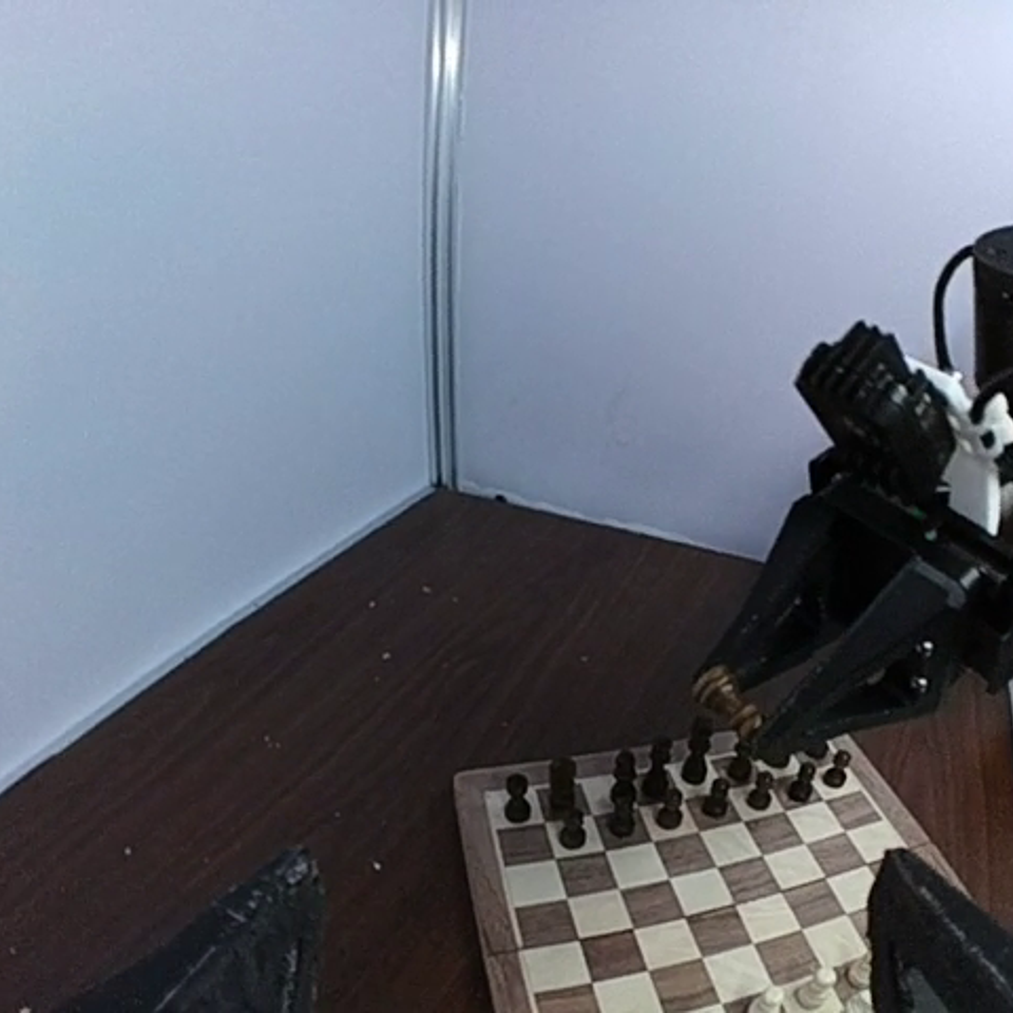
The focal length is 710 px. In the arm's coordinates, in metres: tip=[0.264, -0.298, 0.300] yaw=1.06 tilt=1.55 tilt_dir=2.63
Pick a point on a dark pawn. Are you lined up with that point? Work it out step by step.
Dark pawn: at (518, 807)
Going straight down, the gripper lands: below the picture
Gap right in the picture ~ -0.044 m
Gap up in the picture ~ 0.240 m
Picture right, in the arm's axes = (cos(yaw), sin(yaw)) = (cos(1.06), sin(1.06)) = (0.489, 0.872)
Picture up, in the arm's axes = (-sin(yaw), cos(yaw)) = (-0.872, 0.489)
Move = gap right * picture right + gap up * picture up = -0.044 * (0.489, 0.872) + 0.240 * (-0.872, 0.489) = (-0.231, 0.079) m
New position = tip + move = (0.264, -0.298) + (-0.231, 0.079) = (0.033, -0.219) m
Length of the move = sqrt((-0.231)**2 + 0.079**2) = 0.244 m
Lined up (within 0.02 m)? 0.244 >= 0.02, so no
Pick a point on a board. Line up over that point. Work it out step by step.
Board: at (686, 919)
Going straight down, the gripper lands: below the picture
Gap right in the picture ~ 0.056 m
Gap up in the picture ~ 0.166 m
Picture right, in the arm's axes = (cos(yaw), sin(yaw)) = (cos(1.06), sin(1.06)) = (0.489, 0.872)
Picture up, in the arm's axes = (-sin(yaw), cos(yaw)) = (-0.872, 0.489)
Move = gap right * picture right + gap up * picture up = 0.056 * (0.489, 0.872) + 0.166 * (-0.872, 0.489) = (-0.117, 0.130) m
New position = tip + move = (0.264, -0.298) + (-0.117, 0.130) = (0.147, -0.168) m
Length of the move = sqrt((-0.117)**2 + 0.130**2) = 0.175 m
Lined up to begin with (within 0.02 m)? 0.175 >= 0.02, so no
